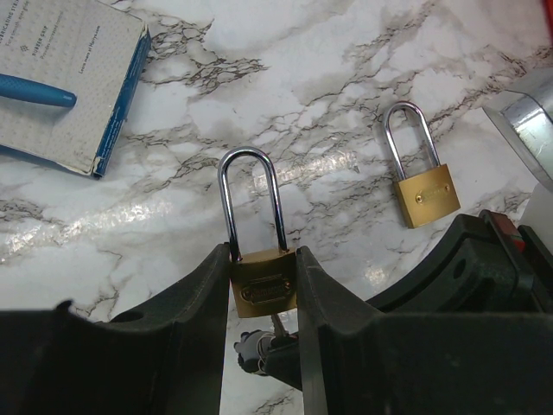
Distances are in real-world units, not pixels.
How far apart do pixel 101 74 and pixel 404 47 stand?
26.9 cm

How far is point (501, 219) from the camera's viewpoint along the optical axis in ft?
0.47

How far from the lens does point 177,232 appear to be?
263mm

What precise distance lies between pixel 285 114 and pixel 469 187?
0.656 feet

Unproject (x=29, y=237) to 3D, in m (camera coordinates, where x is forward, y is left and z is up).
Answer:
(0.237, 0.177, -0.018)

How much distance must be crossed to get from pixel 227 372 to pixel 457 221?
0.12 m

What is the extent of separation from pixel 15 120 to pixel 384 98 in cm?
28.8

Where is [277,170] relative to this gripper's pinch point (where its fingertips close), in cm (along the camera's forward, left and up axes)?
(13.7, -0.5, 5.3)

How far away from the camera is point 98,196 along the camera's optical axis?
0.820 feet

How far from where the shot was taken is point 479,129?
13.49 inches

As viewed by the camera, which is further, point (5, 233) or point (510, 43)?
point (510, 43)

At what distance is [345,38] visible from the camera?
30.8 centimetres

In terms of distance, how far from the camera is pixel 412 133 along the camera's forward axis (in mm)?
322

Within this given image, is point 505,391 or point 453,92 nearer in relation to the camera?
point 505,391

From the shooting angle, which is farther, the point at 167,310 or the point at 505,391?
the point at 167,310

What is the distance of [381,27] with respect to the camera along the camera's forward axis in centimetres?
31.8

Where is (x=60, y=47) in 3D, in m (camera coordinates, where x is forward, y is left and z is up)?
(0.218, 0.142, 0.106)

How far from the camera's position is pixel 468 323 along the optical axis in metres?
0.04

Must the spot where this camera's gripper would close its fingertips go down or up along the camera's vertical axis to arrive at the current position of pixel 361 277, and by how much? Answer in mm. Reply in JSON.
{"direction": "down", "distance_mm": 40}

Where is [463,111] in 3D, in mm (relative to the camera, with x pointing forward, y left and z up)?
(339, -187, 102)

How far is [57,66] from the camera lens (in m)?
0.22

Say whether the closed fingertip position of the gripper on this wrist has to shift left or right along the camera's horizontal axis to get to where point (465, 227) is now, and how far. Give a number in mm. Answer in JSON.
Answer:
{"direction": "right", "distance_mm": 80}

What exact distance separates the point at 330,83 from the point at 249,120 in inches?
3.29

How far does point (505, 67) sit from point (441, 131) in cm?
11.2

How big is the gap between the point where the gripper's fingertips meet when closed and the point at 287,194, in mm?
143

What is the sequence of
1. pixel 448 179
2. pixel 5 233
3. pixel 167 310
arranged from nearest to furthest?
pixel 167 310
pixel 5 233
pixel 448 179

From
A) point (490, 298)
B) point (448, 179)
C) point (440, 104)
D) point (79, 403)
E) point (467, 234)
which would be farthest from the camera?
point (440, 104)
